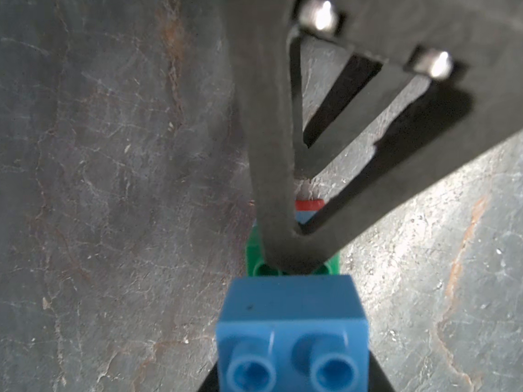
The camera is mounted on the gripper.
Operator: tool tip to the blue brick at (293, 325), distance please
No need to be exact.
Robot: The fingertips are 3 cm from the blue brick at (293, 325).
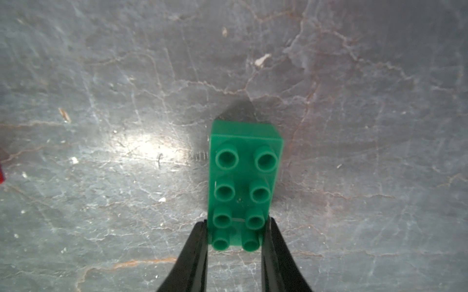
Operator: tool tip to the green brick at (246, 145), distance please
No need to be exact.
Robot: The fingertips are 5 cm from the green brick at (246, 145).
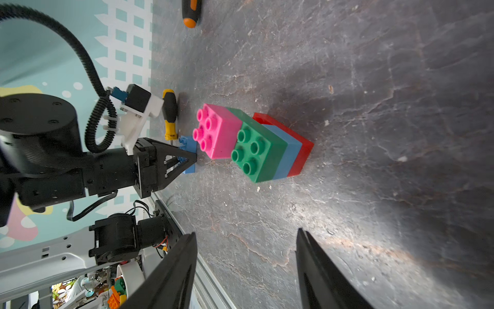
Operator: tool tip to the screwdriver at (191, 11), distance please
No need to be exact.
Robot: The fingertips are 35 cm from the screwdriver at (191, 11).
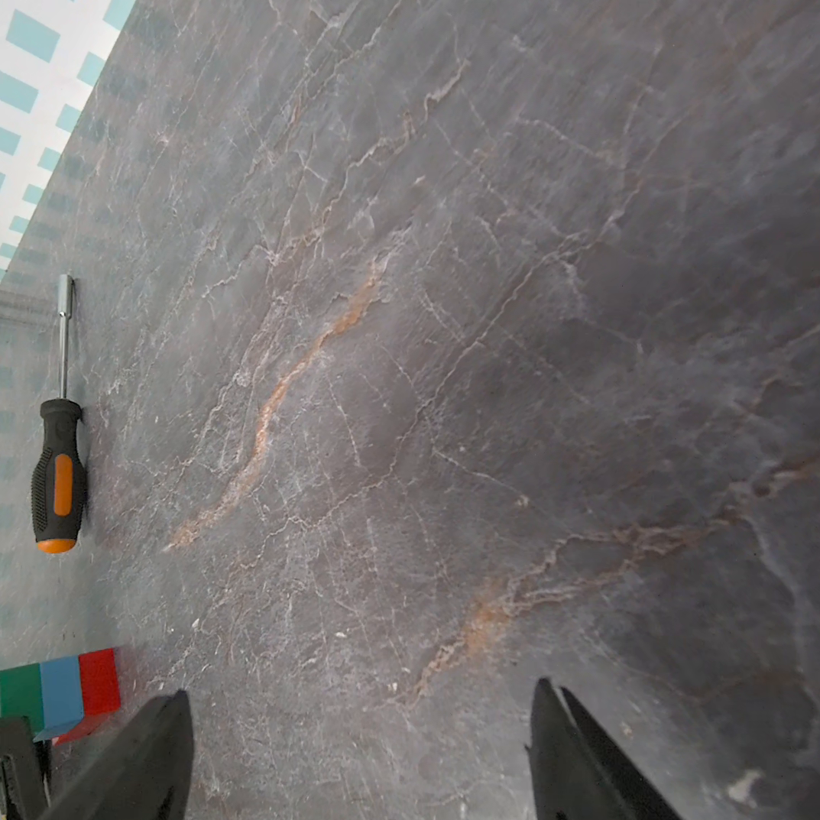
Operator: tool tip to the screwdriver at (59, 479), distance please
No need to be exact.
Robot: The fingertips are 31 cm from the screwdriver at (59, 479).
